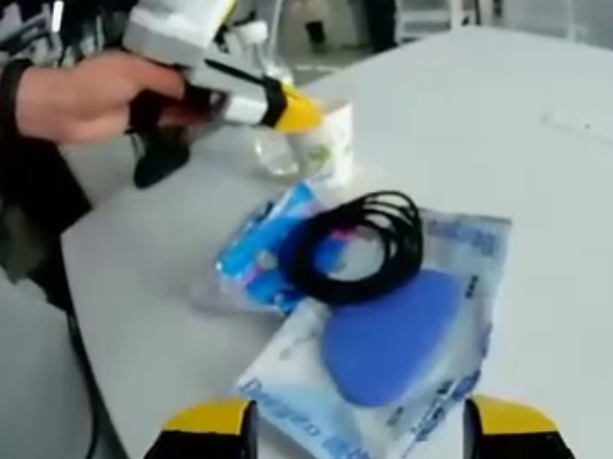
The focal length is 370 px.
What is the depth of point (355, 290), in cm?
24.4
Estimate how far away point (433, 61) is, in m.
0.683
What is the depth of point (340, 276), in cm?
27.6
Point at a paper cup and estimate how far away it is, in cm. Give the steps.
Location: (324, 148)
Opposite edges: (290, 142), (352, 142)
Span in the image = 352 - 290 = 62 px
Physical span ≈ 6.1 cm
Depth = focal length × physical span / span in the image = 370 × 6.1 / 62 = 36.4 cm
